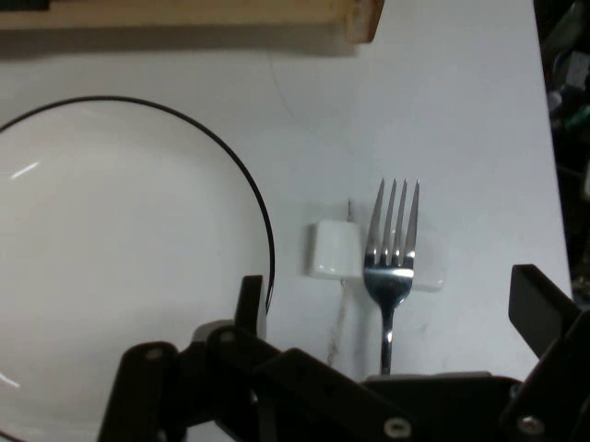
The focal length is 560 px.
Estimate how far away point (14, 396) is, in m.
0.29
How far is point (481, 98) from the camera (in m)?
0.36
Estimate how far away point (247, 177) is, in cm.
30.2
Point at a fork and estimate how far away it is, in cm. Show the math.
Position in the image: (388, 271)
Opposite edges: (363, 274), (412, 278)
Apparent span = sqrt((412 - 363)**2 + (278 - 274)**2) = 49 px
True span ~ 2.6 cm
Distance from the camera = focal length * true span / apparent span = 560 * 2.6 / 49 = 29.7 cm
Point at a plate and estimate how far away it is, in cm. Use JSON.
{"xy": [135, 226], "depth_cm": 32.2}
